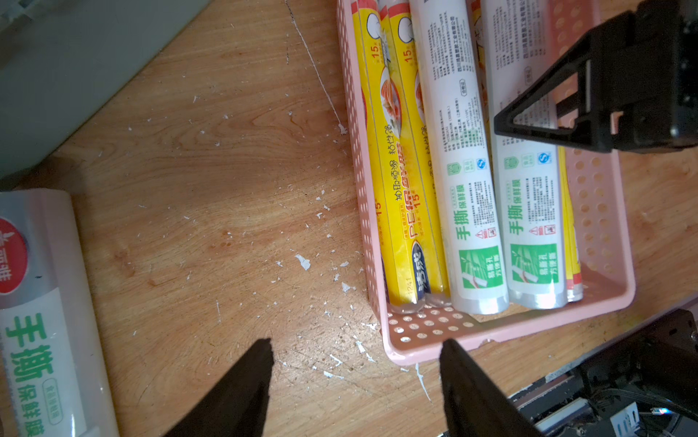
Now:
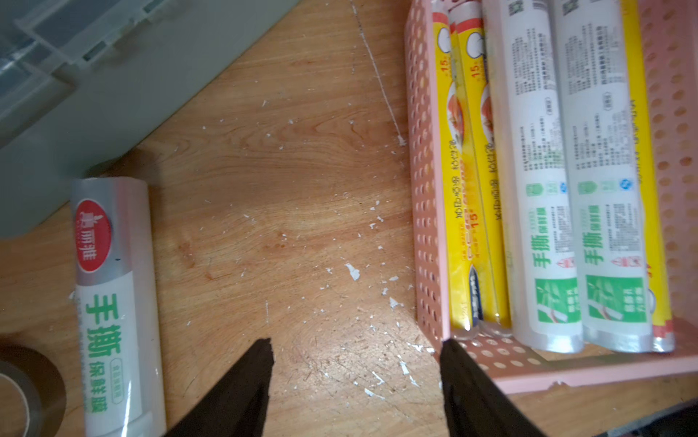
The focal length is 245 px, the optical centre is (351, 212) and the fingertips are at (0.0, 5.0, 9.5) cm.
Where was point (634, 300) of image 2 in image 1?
[548, 264]
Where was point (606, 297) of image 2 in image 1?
[525, 263]
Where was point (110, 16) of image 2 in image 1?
out of view
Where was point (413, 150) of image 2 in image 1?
[352, 137]
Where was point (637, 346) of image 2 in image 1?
[551, 303]
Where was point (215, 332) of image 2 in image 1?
[164, 338]
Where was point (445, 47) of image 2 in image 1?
[374, 33]
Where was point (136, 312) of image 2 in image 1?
[68, 329]
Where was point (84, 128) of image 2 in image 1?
out of view
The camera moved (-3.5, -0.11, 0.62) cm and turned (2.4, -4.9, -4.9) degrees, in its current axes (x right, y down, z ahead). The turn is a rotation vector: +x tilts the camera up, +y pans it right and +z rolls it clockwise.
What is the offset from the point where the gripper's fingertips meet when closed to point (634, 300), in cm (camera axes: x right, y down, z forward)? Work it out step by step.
Match in image 1: (548, 264)
Lens distortion: small
With the camera's turn undone = (548, 264) rotated by (-2.4, 4.9, 4.9) degrees = (582, 298)
Parallax in x = 582 − 634 = -52 px
Pixels from centre = 582 − 351 = 231 px
Depth = (focal length × move right − pixels from centre × move ahead) ÷ parallax = (245 × (-3.5) − 231 × 0.62) ÷ (-52) = (-857.5 − 143.22) ÷ (-52) = -1000.72 ÷ (-52) = 19.2 cm
Right of the camera ≈ 22.3 cm
Down from the camera ≈ 6.5 cm
From the fingertips = (right, down, depth) − fingertips = (22.3, 6.5, 19.2) − (0.0, 5.0, 9.5) = (22.3, 1.5, 9.7) cm
Between the fingers? no
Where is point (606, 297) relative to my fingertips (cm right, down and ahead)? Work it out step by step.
Match in image 1: (525, 263)
Lens distortion: small
With the camera's turn undone = (525, 263) rotated by (-2.4, 4.9, 4.9) degrees = (555, 295)
Parallax in x = 555 − 606 = -51 px
Pixels from centre = 555 − 351 = 204 px
Depth = (focal length × move right − pixels from centre × move ahead) ÷ parallax = (245 × (-3.5) − 204 × 0.62) ÷ (-51) = (-857.5 − 126.48) ÷ (-51) = -983.98 ÷ (-51) = 19.3 cm
Right of the camera ≈ 20.2 cm
Down from the camera ≈ 6.4 cm
From the fingertips = (right, down, depth) − fingertips = (20.2, 6.4, 19.3) − (0.0, 5.0, 9.5) = (20.2, 1.4, 9.8) cm
Between the fingers? no
